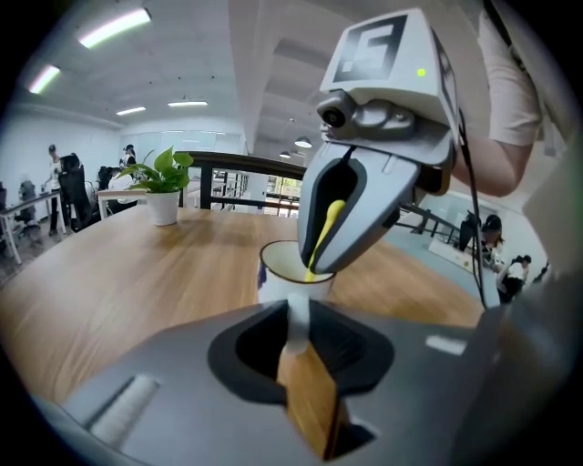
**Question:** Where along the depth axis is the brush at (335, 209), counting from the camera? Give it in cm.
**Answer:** 11 cm.

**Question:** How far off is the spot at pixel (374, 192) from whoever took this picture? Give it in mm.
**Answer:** 81 mm.

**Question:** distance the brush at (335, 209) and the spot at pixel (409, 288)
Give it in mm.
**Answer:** 348 mm.

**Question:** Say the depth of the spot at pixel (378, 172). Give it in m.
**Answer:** 0.08 m.

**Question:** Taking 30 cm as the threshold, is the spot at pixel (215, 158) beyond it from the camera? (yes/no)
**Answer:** Yes.

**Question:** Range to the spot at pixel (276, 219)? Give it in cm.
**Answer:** 61 cm.

